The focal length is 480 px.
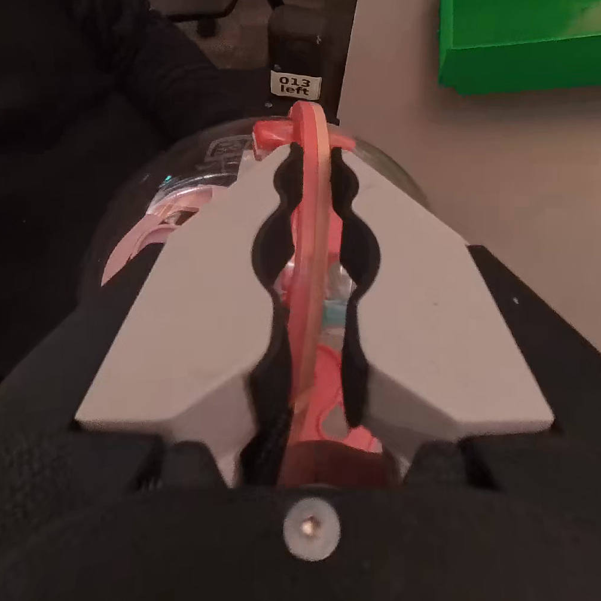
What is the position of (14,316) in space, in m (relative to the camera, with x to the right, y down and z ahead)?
(-0.259, 0.007, 0.461)

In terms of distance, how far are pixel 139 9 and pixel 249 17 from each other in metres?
1.23

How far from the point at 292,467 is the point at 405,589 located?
0.07 m

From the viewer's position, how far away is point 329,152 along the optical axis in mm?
137

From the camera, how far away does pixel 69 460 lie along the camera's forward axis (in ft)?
0.21

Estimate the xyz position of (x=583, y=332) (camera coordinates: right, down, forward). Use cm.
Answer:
(24.6, 2.3, 42.4)

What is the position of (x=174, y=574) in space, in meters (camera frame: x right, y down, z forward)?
(-0.012, 0.025, 0.053)

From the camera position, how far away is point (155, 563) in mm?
54

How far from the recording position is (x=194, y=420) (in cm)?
7.0

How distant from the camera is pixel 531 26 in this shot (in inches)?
18.64

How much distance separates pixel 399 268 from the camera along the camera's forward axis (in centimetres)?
8.9

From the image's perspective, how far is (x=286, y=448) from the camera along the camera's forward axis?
0.12 meters

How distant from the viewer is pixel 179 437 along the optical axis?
0.07m

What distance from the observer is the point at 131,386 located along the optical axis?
73 mm
